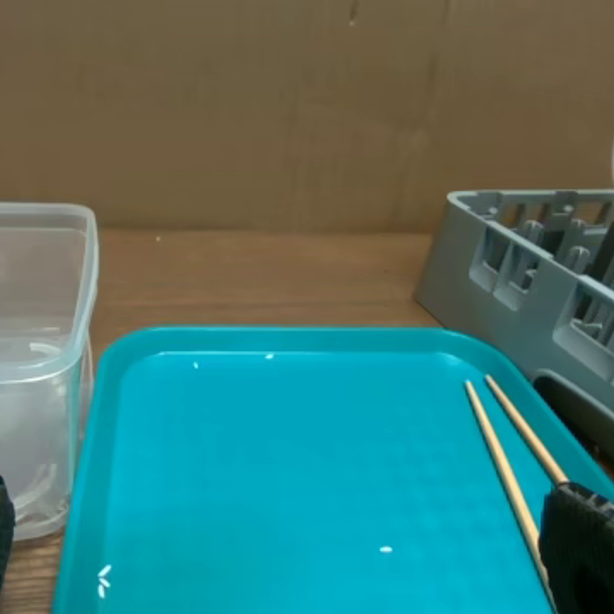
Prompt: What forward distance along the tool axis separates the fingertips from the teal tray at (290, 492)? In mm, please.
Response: 161 millimeters.

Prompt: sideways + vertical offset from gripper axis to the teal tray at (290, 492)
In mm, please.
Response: Right: 6 millimeters, down: 154 millimeters.

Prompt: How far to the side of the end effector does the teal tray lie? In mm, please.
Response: Right: 6 millimeters.

